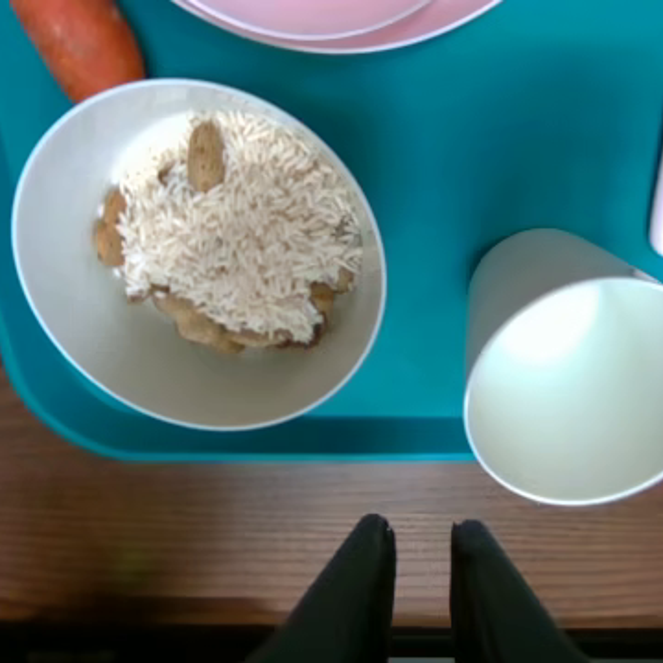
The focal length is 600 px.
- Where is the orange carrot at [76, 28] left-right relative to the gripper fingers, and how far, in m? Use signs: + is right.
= -0.105
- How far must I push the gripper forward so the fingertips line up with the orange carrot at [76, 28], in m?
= 0.131
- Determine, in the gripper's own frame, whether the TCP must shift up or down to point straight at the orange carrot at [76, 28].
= up
